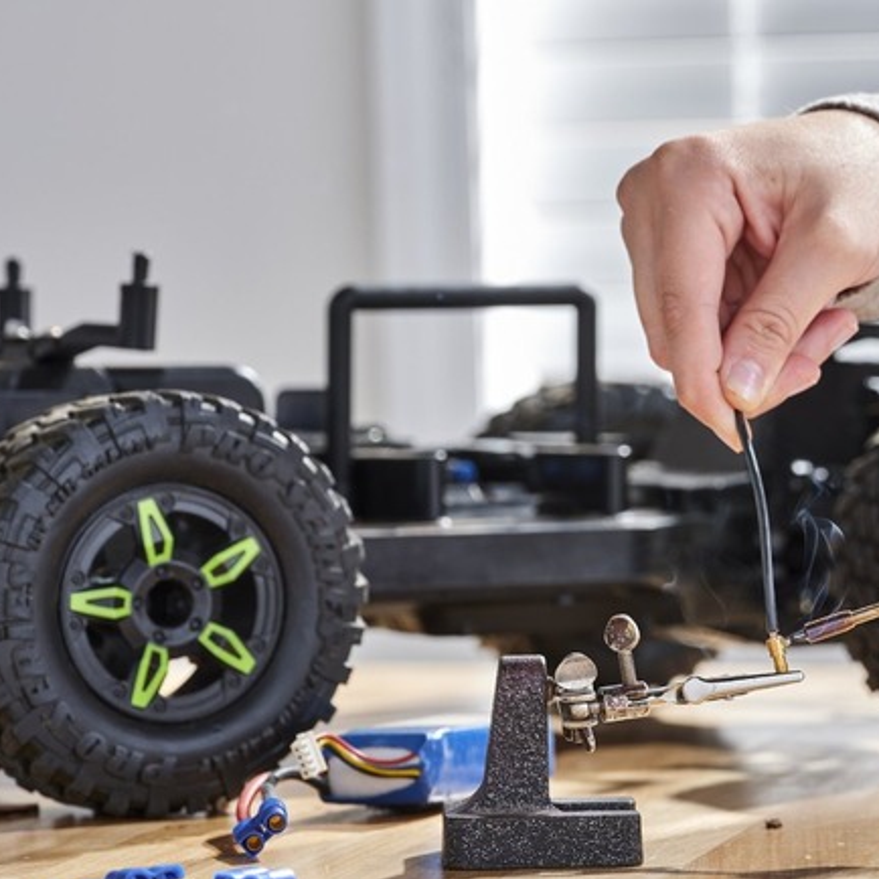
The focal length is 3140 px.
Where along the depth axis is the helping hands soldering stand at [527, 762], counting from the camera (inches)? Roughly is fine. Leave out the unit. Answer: 35
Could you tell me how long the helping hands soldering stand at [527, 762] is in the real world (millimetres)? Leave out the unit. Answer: 111
